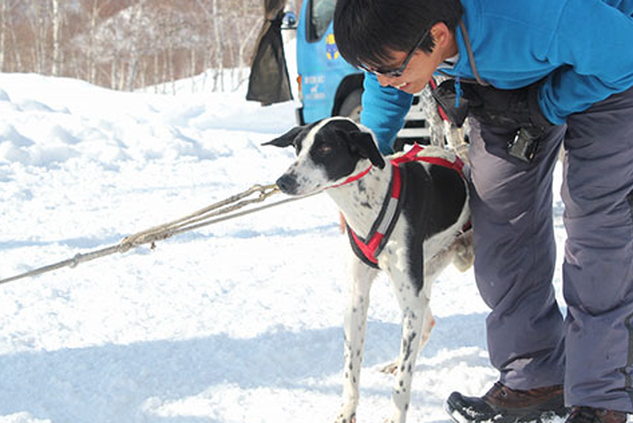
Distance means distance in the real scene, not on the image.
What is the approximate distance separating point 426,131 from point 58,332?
4.63 m

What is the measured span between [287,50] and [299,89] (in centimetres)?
844

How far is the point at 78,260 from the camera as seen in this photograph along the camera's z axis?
7.32ft

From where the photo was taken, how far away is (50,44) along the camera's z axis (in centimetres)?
3231

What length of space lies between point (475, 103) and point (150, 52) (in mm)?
31393

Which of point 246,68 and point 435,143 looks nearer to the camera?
point 435,143

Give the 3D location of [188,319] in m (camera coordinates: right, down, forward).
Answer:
(-0.60, 0.50, 3.10)

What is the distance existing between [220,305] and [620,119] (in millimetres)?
2056

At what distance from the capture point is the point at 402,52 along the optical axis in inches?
66.4

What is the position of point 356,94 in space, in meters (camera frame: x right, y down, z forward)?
(0.43, -1.26, 7.07)

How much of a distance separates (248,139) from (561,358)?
6.17 m

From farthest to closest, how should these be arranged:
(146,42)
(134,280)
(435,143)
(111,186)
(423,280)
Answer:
1. (146,42)
2. (111,186)
3. (435,143)
4. (134,280)
5. (423,280)

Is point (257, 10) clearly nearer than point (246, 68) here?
Yes

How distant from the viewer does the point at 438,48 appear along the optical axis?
1.73 m

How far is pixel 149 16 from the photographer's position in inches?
1107

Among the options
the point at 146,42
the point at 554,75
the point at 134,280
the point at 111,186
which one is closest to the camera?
the point at 554,75

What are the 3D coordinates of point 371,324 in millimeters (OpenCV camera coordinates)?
(252, 517, 3024)

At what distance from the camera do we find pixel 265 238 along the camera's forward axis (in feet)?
14.4

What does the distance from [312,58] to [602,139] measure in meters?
5.82

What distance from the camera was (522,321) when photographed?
223 centimetres

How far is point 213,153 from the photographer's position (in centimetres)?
749

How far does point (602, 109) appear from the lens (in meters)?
1.91

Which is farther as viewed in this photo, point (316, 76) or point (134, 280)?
point (316, 76)
